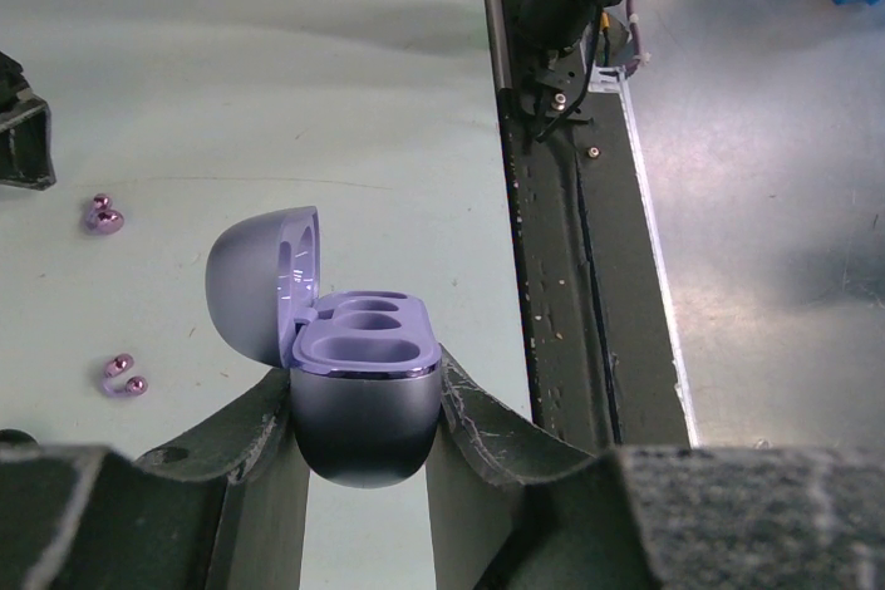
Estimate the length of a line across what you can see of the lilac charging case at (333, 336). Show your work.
Actual span ≈ 5.4 cm
Opposite edges: (253, 217), (421, 465)
Apparent span = √((421 - 253)² + (465 - 217)²) = 300 px
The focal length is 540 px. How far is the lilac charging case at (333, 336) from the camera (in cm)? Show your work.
Depth = focal length · actual span / apparent span = 540 · 5.4 / 300 = 9.7 cm
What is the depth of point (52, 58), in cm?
41.7
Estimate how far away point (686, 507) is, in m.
0.033
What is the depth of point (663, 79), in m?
0.524
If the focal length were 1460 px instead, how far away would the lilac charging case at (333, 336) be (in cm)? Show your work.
Depth = focal length · actual span / apparent span = 1460 · 5.4 / 300 = 26.3 cm
